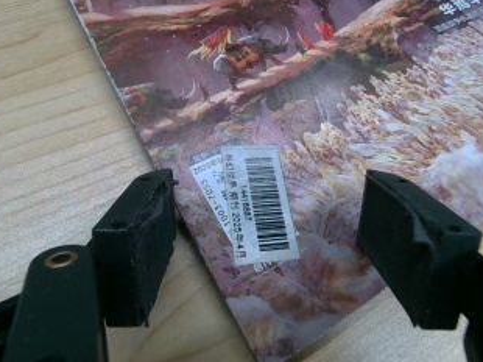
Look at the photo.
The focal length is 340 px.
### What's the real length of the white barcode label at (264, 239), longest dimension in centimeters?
3.3

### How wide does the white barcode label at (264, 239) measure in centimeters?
1.7

